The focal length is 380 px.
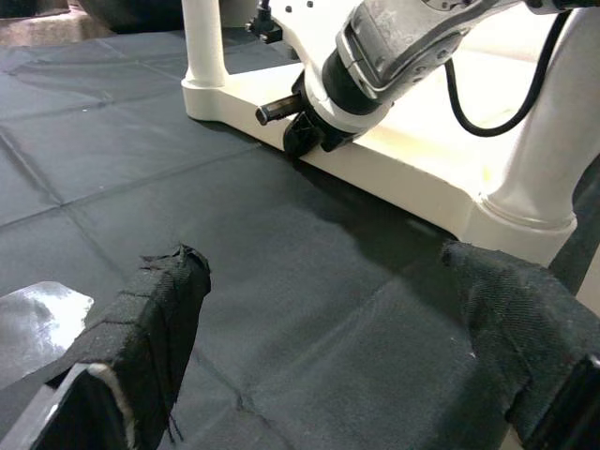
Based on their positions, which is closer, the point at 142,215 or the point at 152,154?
the point at 142,215

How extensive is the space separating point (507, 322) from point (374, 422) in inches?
4.34

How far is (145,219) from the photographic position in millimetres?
271

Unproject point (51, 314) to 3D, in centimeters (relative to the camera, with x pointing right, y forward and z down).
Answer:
(-13.3, 20.2, 4.6)

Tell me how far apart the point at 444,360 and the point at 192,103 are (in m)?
0.355

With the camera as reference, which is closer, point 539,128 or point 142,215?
point 539,128

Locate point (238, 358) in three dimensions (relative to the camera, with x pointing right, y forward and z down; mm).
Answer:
(-31, 187, 64)

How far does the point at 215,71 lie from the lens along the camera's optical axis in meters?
0.402

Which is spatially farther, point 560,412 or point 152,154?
point 152,154

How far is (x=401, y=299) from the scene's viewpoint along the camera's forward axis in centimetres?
22.2

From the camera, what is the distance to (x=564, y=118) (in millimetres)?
195

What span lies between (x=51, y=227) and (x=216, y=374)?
0.168 metres

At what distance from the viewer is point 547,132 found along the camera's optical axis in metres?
0.202

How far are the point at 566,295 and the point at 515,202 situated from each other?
17.7 centimetres

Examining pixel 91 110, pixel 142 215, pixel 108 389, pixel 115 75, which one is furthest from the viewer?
pixel 115 75

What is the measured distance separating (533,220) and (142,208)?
0.262 m

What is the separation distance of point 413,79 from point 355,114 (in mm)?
49

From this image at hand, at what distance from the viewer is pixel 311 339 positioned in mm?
198

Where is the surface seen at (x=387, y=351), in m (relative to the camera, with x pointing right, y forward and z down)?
(0.043, 0.194, 0.063)

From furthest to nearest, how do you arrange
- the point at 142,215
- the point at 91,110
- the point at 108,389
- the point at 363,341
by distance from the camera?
the point at 91,110 → the point at 142,215 → the point at 363,341 → the point at 108,389

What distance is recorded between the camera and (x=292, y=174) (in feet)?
1.092

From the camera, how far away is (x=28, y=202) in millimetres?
280

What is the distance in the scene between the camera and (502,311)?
79 mm
